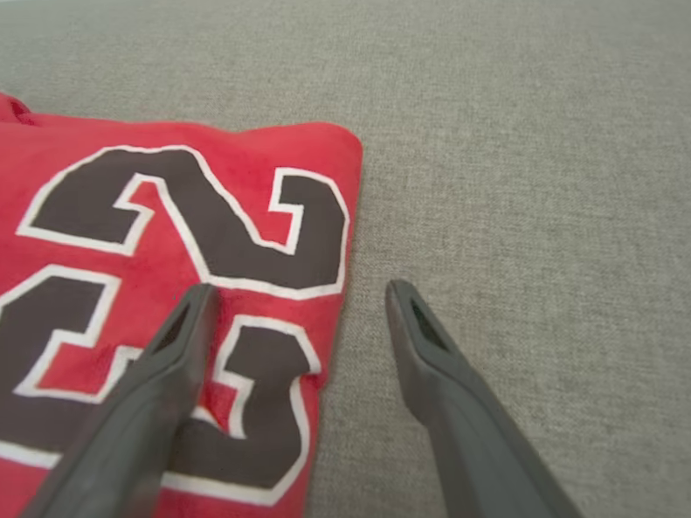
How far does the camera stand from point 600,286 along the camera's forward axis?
12.6 cm

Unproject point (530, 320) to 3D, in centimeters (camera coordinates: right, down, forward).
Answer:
(5.0, 1.7, 12.1)

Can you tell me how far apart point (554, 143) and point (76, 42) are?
0.267 m

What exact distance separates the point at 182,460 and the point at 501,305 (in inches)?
3.54

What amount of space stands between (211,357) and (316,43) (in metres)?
0.182

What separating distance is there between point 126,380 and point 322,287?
4.8 centimetres

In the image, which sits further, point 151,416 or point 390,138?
point 390,138

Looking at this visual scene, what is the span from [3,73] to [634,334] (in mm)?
316

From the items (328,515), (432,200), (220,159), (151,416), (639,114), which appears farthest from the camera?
(639,114)

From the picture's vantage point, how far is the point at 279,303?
101mm

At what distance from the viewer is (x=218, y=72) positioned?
0.204m

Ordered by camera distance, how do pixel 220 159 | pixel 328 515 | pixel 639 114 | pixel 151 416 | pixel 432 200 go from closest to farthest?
pixel 151 416 < pixel 328 515 < pixel 220 159 < pixel 432 200 < pixel 639 114

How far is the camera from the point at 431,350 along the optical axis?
0.088 metres

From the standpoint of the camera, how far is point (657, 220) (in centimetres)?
13.8

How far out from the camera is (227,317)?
0.322 ft

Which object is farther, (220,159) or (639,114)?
(639,114)

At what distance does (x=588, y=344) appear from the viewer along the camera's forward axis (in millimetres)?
117

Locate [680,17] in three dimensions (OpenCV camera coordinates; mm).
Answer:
(172, -123, 222)

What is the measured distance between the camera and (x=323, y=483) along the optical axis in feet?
0.338

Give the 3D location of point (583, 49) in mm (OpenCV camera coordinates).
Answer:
(109, -96, 200)

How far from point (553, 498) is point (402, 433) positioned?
4.8 cm

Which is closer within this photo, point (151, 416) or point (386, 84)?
point (151, 416)

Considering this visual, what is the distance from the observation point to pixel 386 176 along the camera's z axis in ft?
0.502
